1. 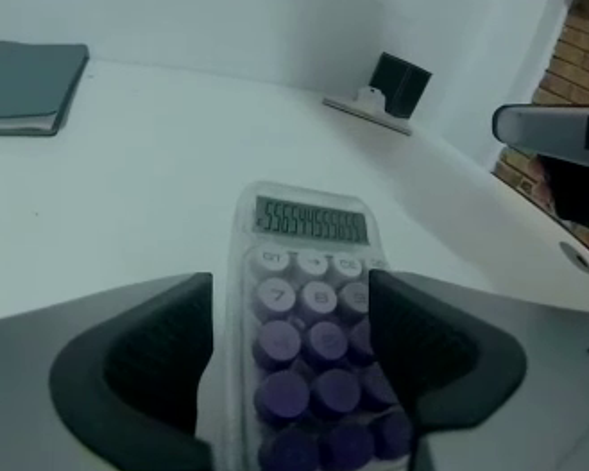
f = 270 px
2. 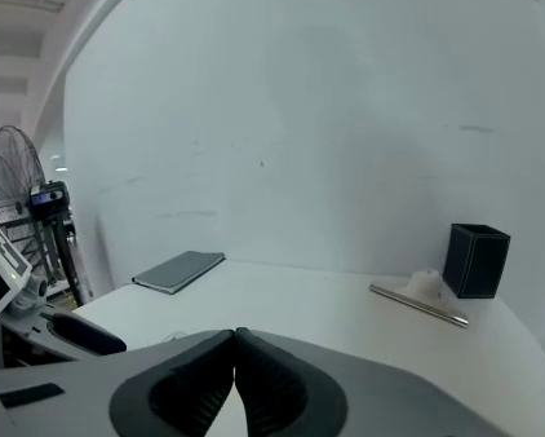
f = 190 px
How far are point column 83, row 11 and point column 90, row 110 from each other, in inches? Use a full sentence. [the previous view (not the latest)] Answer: Measured in 3D, the distance from point column 83, row 11 to point column 90, row 110 is 7.2 in.
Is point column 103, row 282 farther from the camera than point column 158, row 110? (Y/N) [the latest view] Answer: Y
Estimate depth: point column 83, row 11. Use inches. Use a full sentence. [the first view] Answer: Seen from the camera, point column 83, row 11 lies at a depth of 8.9 in.
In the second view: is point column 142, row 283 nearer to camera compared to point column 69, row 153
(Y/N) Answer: Y
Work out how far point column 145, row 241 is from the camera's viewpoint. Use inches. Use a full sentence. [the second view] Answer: As far as I can tell, point column 145, row 241 is 28.4 in from the camera.
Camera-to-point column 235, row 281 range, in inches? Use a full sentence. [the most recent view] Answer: The estimated depth of point column 235, row 281 from the camera is 17.4 in.
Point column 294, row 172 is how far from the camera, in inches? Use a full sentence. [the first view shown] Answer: Looking through the camera, point column 294, row 172 is about 10.8 in away.
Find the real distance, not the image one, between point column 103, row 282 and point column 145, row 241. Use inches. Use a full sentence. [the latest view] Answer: The distance separating point column 103, row 282 and point column 145, row 241 is roughly 31.0 in.
